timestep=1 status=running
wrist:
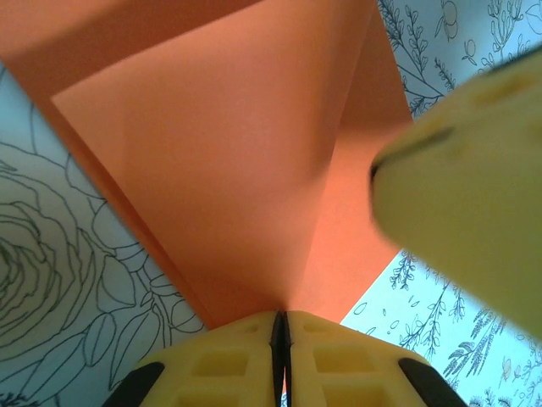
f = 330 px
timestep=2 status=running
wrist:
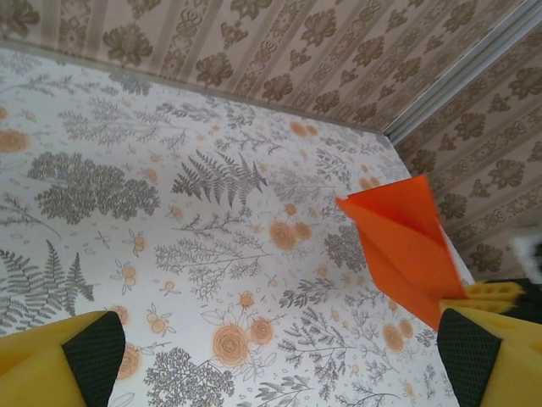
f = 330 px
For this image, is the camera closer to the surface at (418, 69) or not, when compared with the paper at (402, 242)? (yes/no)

no

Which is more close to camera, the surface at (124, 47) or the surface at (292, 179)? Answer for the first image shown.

the surface at (124, 47)

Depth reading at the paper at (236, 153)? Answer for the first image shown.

roughly 8.0 cm

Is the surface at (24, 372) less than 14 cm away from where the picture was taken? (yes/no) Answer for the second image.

yes

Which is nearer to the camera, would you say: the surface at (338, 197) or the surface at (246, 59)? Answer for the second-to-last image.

the surface at (246, 59)

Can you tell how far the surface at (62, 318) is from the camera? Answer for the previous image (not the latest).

roughly 6.4 cm

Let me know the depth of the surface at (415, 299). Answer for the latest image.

roughly 31.6 cm

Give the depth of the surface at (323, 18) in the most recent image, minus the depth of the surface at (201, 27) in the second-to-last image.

48.1 cm

